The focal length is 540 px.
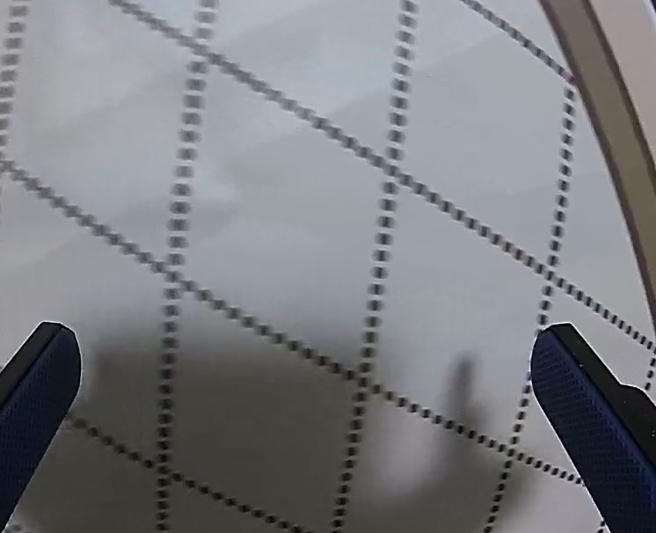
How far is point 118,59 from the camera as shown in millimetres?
132

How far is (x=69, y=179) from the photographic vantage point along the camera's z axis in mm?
135

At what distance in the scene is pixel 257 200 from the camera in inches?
5.68

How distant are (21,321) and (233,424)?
69mm

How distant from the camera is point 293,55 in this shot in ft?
0.455

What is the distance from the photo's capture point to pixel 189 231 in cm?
14.3

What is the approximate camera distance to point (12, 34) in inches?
4.92

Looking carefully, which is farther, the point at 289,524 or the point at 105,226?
the point at 289,524

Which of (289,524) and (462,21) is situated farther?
(289,524)

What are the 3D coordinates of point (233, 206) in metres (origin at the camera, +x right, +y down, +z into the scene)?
(-0.025, -0.016, 0.144)

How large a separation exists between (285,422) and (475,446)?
64 mm

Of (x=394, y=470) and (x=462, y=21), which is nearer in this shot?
(x=462, y=21)

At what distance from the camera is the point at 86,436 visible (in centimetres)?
15.0

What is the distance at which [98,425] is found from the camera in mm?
149

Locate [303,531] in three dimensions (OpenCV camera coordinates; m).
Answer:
(-0.007, 0.089, 0.166)

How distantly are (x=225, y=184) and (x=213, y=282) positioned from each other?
2.7 centimetres

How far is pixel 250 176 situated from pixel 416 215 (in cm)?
4.8

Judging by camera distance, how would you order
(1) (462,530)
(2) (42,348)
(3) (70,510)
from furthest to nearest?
1. (1) (462,530)
2. (3) (70,510)
3. (2) (42,348)

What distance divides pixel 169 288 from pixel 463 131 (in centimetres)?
9.4

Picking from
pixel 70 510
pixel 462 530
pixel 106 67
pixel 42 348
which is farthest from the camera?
pixel 462 530

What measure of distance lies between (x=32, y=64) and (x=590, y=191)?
0.571ft

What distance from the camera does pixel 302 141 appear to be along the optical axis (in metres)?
0.143

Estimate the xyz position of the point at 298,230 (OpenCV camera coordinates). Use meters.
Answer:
(-0.008, -0.010, 0.147)
